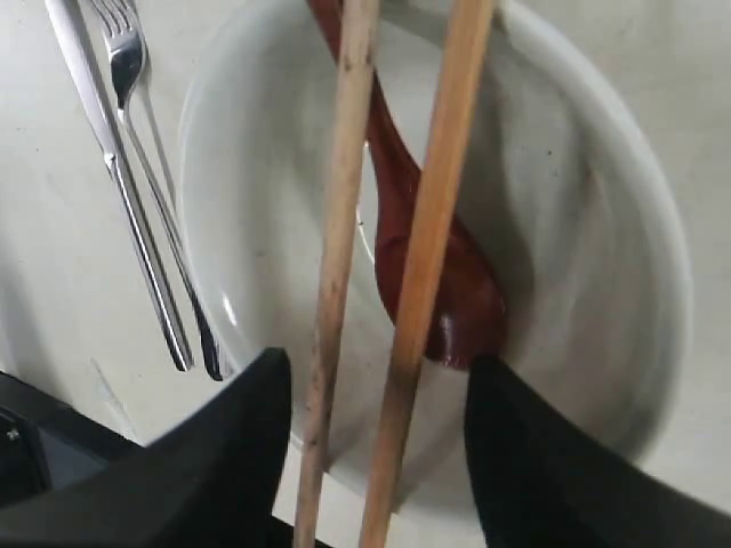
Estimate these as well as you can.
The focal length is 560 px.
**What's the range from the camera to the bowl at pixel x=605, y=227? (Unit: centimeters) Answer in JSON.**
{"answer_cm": 13.9}

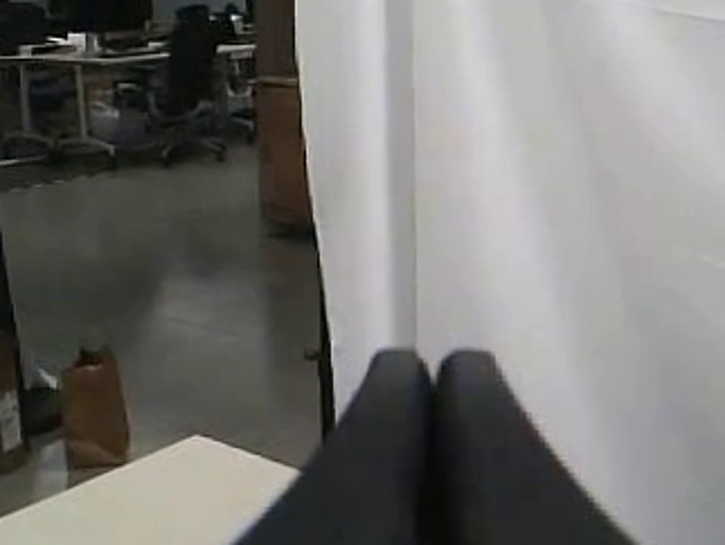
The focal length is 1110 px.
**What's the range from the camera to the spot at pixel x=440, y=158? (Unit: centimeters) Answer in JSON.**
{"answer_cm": 126.4}

